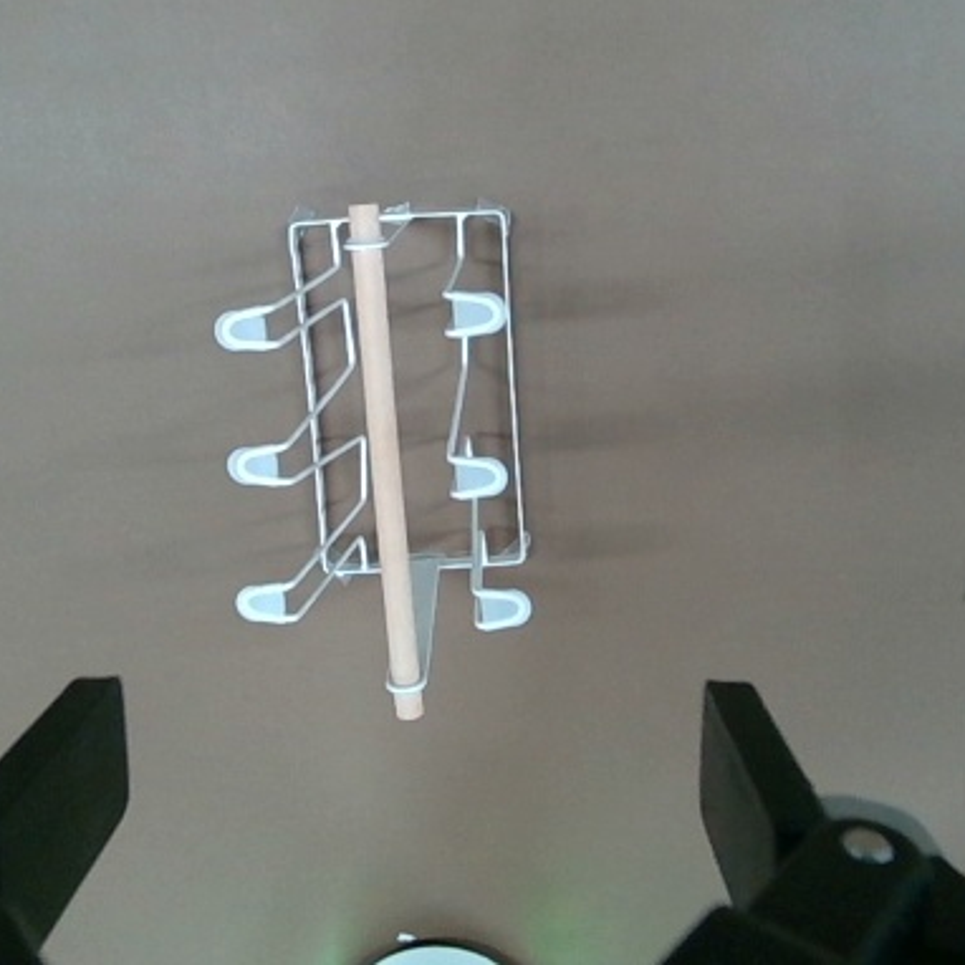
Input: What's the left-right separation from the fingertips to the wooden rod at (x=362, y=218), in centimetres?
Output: 3.9 left
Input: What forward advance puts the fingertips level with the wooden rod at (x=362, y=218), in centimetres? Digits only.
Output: 27.4
